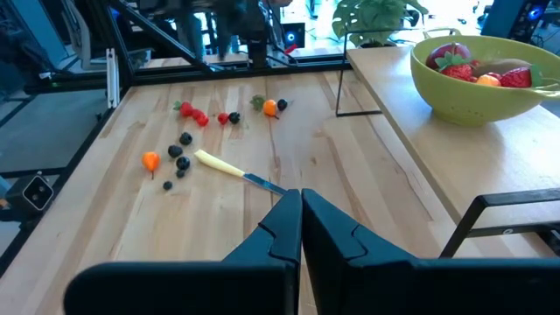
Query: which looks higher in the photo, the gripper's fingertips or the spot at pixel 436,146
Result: The spot at pixel 436,146.
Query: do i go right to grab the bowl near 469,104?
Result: yep
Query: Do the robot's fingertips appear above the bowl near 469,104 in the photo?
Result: Nope.
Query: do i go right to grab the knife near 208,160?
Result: nope
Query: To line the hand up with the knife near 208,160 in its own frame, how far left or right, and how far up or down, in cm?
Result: Left by 13.7 cm, down by 13.1 cm.
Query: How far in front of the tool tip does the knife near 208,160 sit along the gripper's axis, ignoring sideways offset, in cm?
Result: Approx. 38.1 cm.
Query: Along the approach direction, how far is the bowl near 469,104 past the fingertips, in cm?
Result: Approximately 19.1 cm.
